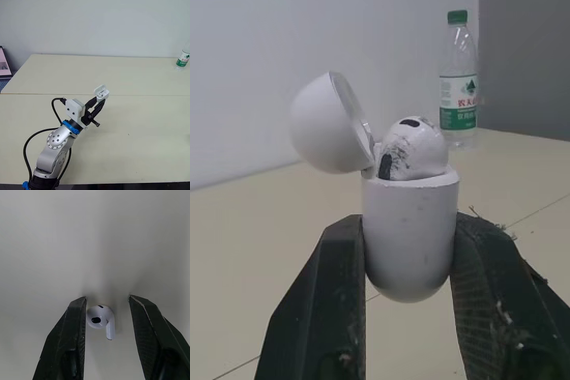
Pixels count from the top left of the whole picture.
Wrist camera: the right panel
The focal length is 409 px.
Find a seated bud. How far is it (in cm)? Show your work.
Position in the image: (411, 148)
Opposite edges: (380, 151), (446, 145)
Size in the image = sqrt((446 - 380)^2 + (151 - 145)^2) = 66 px
Actual size: about 1.4 cm
Distance from the camera = focal length * actual size / size in the image = 409 * 1.4 / 66 = 8.7 cm
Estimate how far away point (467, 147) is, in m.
0.706
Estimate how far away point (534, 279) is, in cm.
6.9
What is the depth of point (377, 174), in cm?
8.1
